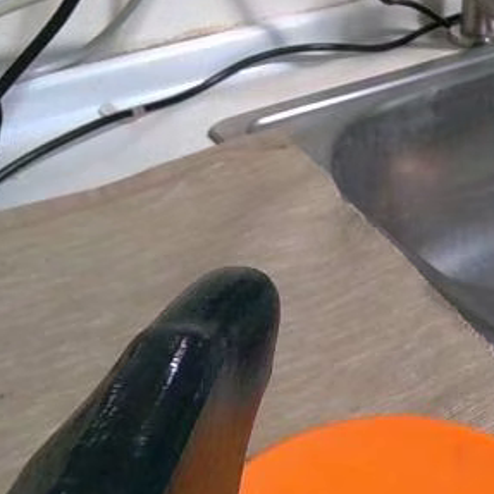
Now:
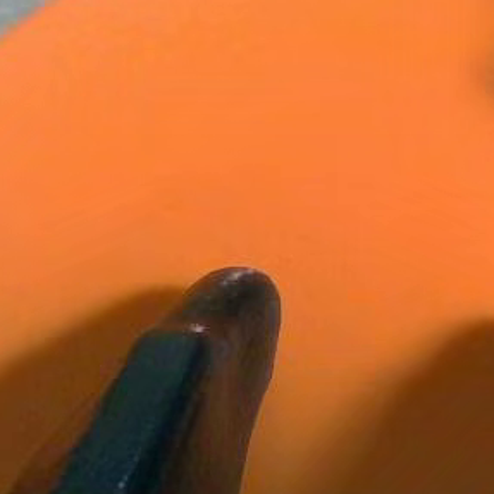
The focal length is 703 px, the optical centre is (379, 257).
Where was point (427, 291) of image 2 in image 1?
out of view
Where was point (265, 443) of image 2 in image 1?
out of view
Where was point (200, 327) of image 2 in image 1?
on the gripper
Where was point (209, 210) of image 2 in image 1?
out of view
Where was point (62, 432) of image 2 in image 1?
on the gripper
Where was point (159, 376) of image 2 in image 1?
on the gripper
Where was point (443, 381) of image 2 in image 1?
out of view
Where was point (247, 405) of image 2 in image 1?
on the gripper
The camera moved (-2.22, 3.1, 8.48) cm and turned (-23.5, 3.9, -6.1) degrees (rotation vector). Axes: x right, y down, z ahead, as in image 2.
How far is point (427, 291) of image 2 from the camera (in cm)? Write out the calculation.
Match in image 1: out of view, so can't triangulate
Estimated depth ≈ 11.4 cm
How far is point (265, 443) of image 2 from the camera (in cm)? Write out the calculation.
Match in image 1: out of view, so can't triangulate
Estimated depth ≈ 9.9 cm
